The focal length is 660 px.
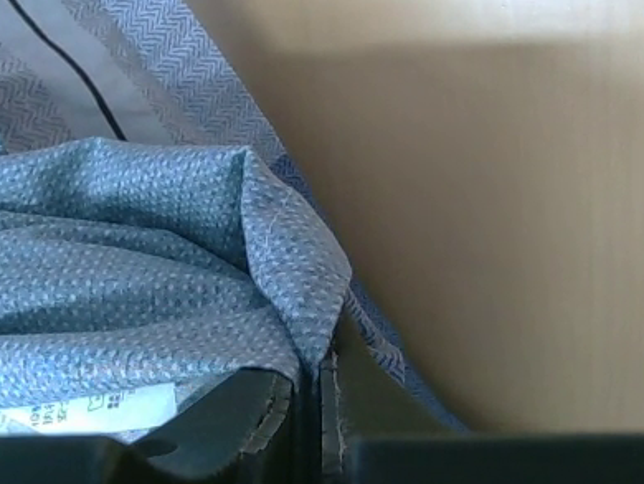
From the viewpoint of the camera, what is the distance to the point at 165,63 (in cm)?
22.3

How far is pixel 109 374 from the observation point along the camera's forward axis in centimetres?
12.5

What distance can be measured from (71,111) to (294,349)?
5.35 inches

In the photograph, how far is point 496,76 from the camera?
22.0 cm

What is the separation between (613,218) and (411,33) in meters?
0.10

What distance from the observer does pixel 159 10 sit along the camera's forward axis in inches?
8.68

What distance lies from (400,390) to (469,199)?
0.17 meters

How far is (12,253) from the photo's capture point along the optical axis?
5.84 inches

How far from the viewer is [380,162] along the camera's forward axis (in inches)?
10.38

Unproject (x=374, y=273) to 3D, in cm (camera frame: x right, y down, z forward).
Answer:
(2.3, 1.4, 29.1)

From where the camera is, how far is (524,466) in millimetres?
33

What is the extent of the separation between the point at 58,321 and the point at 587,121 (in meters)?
0.17

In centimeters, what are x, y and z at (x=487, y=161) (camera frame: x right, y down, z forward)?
(6.0, -2.9, 23.5)

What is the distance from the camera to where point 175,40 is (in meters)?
0.22

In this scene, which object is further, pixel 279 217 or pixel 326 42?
pixel 326 42
